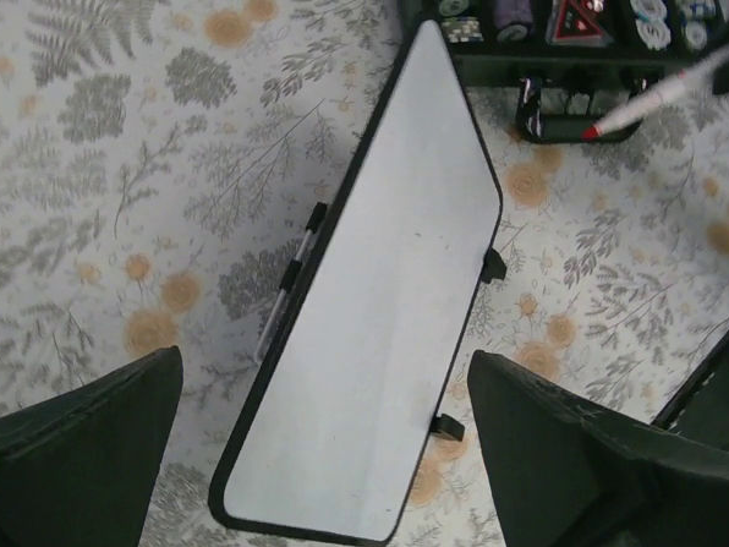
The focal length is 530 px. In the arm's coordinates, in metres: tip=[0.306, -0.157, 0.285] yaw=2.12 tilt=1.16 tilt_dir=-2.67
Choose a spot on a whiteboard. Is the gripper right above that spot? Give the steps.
Whiteboard: pixel (316, 480)
Spot straight below the gripper: (284, 398)
Offset right in the picture ~ 0.023 m
Offset up in the picture ~ -0.039 m
Picture right, in the arm's axes = (cos(yaw), sin(yaw)) = (cos(2.12), sin(2.12)) = (-0.522, 0.853)
Picture up, in the arm's axes = (-sin(yaw), cos(yaw)) = (-0.853, -0.522)
Move = offset right * picture right + offset up * picture up = 0.023 * (-0.522, 0.853) + (-0.039) * (-0.853, -0.522) = (0.021, 0.040) m
Goal = tip + move = (0.306, -0.157) + (0.021, 0.040) = (0.327, -0.117) m
Length of the move = sqrt(0.021**2 + 0.040**2) = 0.045 m
Lined up (within 0.02 m)? 0.045 >= 0.02, so no
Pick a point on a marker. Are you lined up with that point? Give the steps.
Marker: pixel (677, 86)
Spot straight below the gripper: (284, 398)
Offset right in the picture ~ 0.170 m
Offset up in the picture ~ 0.138 m
Picture right, in the arm's axes = (cos(yaw), sin(yaw)) = (cos(2.12), sin(2.12)) = (-0.522, 0.853)
Picture up, in the arm's axes = (-sin(yaw), cos(yaw)) = (-0.853, -0.522)
Move = offset right * picture right + offset up * picture up = 0.170 * (-0.522, 0.853) + 0.138 * (-0.853, -0.522) = (-0.206, 0.073) m
Goal = tip + move = (0.306, -0.157) + (-0.206, 0.073) = (0.100, -0.084) m
Length of the move = sqrt((-0.206)**2 + 0.073**2) = 0.219 m
Lined up (within 0.02 m)? 0.219 >= 0.02, so no
